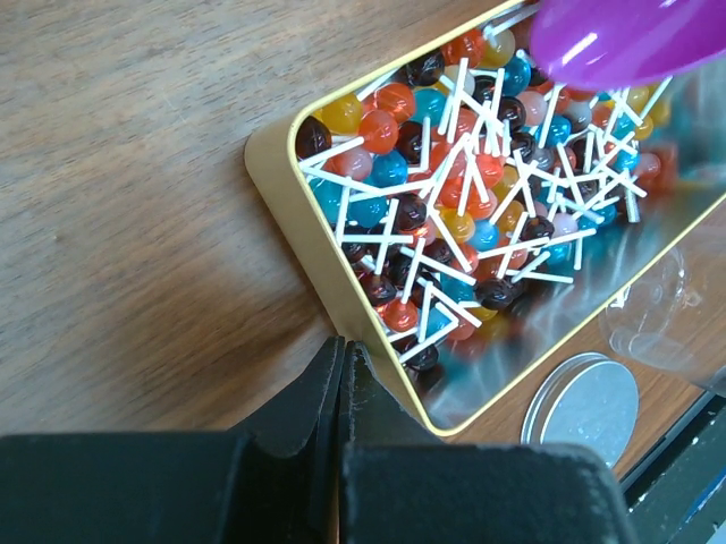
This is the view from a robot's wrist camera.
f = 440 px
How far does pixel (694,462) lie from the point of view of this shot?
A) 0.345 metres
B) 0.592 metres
A) 0.345 metres
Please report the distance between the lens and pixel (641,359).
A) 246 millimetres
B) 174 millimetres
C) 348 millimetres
A) 246 millimetres
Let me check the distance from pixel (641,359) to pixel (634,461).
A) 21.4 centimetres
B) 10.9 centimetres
B) 10.9 centimetres
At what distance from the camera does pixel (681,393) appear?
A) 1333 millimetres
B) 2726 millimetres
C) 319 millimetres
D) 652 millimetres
C) 319 millimetres
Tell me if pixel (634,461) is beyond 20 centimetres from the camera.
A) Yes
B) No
A) Yes
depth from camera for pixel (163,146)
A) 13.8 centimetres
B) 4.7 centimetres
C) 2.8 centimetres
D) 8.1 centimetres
A) 13.8 centimetres
